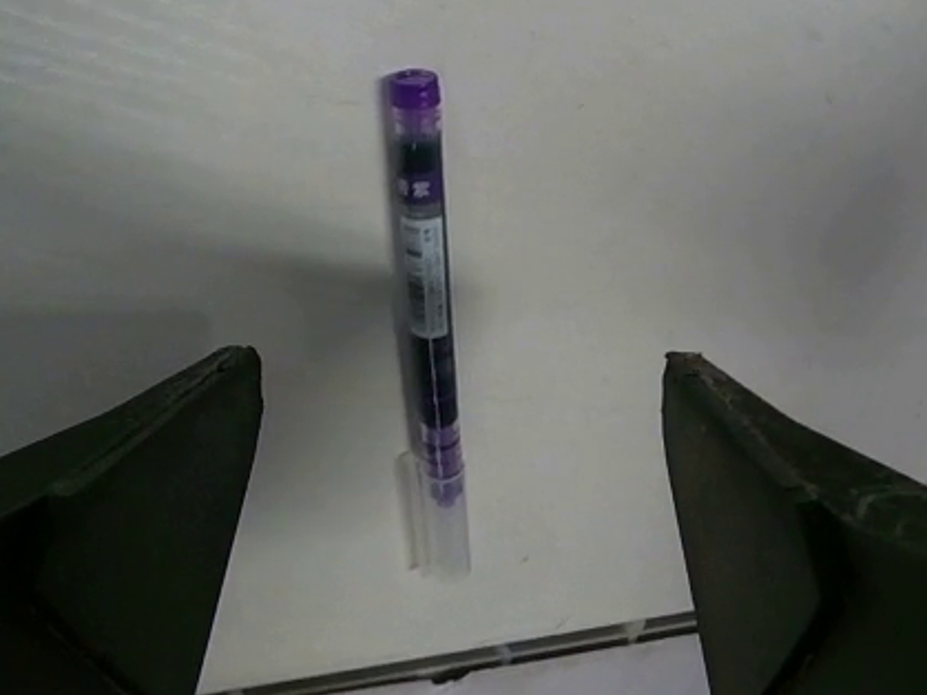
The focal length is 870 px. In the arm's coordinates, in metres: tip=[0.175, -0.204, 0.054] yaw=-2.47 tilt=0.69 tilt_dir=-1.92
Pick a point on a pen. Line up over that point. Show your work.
Pen: at (439, 496)
Going straight down, the gripper lands at: (343, 263)
Offset right in the image ≈ 0.017 m
Offset up in the image ≈ -0.074 m
Image right, in the arm's axes = (cos(yaw), sin(yaw)) = (cos(-2.47), sin(-2.47)) = (-0.783, -0.622)
Image up, in the arm's axes = (-sin(yaw), cos(yaw)) = (0.622, -0.783)
Move = offset right × image right + offset up × image up = 0.017 × (-0.783, -0.622) + (-0.074) × (0.622, -0.783) = (-0.059, 0.047) m
Target = tip + move = (0.175, -0.204) + (-0.059, 0.047) = (0.116, -0.157) m
Distance to move = √((-0.059)² + 0.047²) = 0.075 m
Lined up before moving (within 0.02 m)? 0.075 ≥ 0.02, so no
